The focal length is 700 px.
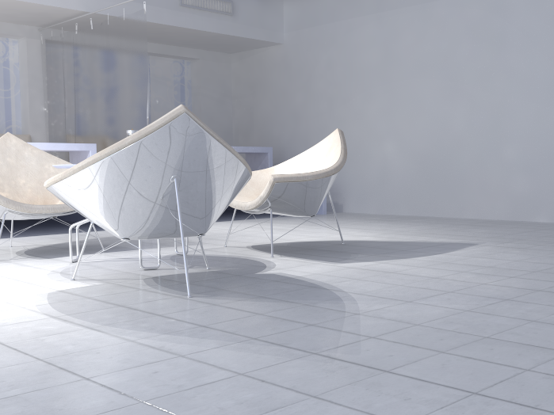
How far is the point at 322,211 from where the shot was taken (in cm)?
759

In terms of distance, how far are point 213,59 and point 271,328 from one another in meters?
7.24

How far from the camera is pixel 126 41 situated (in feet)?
20.5

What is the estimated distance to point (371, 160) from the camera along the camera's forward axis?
7.59 metres

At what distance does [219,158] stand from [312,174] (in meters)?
1.11

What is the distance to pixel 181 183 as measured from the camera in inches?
115

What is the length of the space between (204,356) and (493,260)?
7.34 feet

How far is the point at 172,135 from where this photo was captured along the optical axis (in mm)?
2784

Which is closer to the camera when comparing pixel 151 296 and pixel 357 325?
pixel 357 325

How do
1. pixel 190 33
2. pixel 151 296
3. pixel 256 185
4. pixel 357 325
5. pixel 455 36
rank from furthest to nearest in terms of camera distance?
1. pixel 190 33
2. pixel 455 36
3. pixel 256 185
4. pixel 151 296
5. pixel 357 325

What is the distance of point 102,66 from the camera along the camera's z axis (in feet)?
21.8

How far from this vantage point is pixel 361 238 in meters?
4.95

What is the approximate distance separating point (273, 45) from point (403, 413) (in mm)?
7598

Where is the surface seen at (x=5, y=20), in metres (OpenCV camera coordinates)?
(-2.69, -1.86, 7.17)

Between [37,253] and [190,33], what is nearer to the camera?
[37,253]

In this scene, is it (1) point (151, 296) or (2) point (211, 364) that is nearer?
(2) point (211, 364)

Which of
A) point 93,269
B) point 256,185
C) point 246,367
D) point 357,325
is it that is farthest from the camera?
point 256,185

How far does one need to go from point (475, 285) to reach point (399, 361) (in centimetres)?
124

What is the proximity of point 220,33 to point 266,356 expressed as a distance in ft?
21.2

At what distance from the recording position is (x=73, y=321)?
7.84 feet

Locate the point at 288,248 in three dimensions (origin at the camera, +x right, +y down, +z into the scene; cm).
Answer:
(7, 26, 443)

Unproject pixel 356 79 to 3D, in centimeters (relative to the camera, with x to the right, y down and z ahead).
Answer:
(87, -140, 770)

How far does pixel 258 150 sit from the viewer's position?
7.99m
